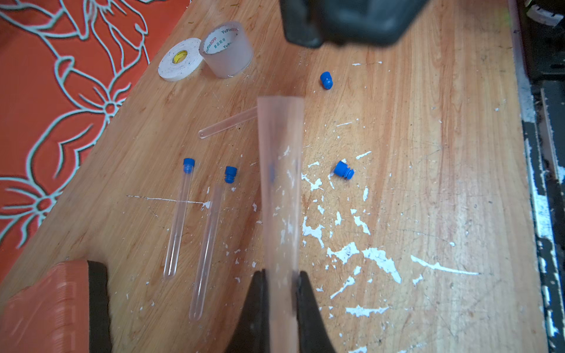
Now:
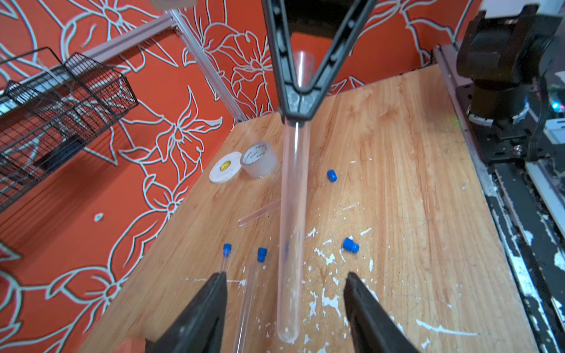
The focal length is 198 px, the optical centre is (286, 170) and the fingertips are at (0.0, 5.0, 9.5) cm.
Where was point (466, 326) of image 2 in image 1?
[466, 265]
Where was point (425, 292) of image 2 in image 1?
[426, 228]
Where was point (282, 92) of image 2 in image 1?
out of view
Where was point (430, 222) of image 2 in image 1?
[445, 149]
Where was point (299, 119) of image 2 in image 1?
out of view
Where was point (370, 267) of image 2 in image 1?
[364, 197]
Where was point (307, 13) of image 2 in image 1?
out of view
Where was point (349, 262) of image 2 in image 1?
[339, 189]
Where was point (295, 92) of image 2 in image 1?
out of view
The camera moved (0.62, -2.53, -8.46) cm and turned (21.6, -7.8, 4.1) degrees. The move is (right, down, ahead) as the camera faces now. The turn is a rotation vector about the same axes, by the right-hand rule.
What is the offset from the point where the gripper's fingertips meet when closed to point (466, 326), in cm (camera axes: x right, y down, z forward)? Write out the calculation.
Same point in image 1: (466, 265)
Lens distortion: small
Corrected for the turn = (466, 265) rotated by (-21.6, 7.8, -4.1) degrees = (619, 395)
Disparity in x = 619 - 466 = 153 px
Pixels from centre = 619 - 286 = 333 px
Depth = (focal length * move right - pixels from centre * move ahead) / disparity = (198 * 0.62 - 333 * (-8.46)) / 153 = (122.76 - (-2817.18)) / 153 = 2939.94 / 153 = 19.2 cm
Right of the camera ~ 17.5 cm
Down from the camera ~ 14.2 cm
From the fingertips = (right, down, depth) - fingertips = (17.5, 14.2, 19.2) - (0.0, 5.0, 9.5) = (17.5, 9.2, 9.7) cm
Would closing now pinch that exact spot? no
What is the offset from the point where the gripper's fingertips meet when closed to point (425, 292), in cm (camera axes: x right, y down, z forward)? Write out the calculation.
Same point in image 1: (426, 228)
Lens distortion: small
Corrected for the turn = (426, 228) rotated by (-21.6, 7.8, -4.1) degrees = (519, 324)
Disparity in x = 519 - 425 = 94 px
Pixels from centre = 519 - 286 = 233 px
Depth = (focal length * move right - pixels from centre * move ahead) / disparity = (198 * 0.62 - 233 * (-8.46)) / 94 = (122.76 - (-1971.18)) / 94 = 2093.94 / 94 = 22.3 cm
Right of the camera ~ 15.7 cm
Down from the camera ~ 13.0 cm
From the fingertips = (right, down, depth) - fingertips = (15.7, 13.0, 22.3) - (0.0, 5.0, 9.5) = (15.7, 8.0, 12.8) cm
Would closing now pinch that exact spot? no
